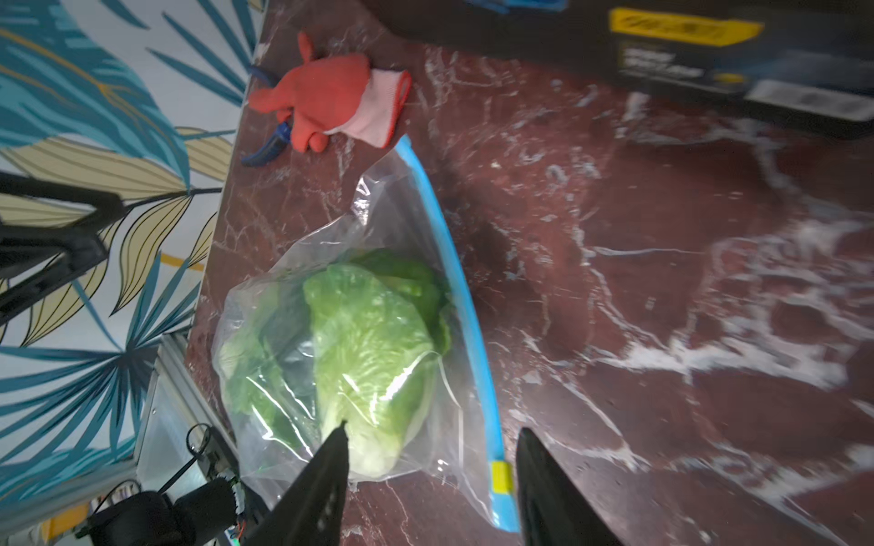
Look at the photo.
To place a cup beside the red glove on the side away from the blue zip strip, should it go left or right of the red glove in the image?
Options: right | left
left

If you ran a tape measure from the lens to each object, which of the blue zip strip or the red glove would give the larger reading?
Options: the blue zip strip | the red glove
the red glove

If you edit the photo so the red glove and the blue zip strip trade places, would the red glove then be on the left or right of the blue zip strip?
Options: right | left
right

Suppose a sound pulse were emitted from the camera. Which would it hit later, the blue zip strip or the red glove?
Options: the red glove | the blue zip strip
the red glove

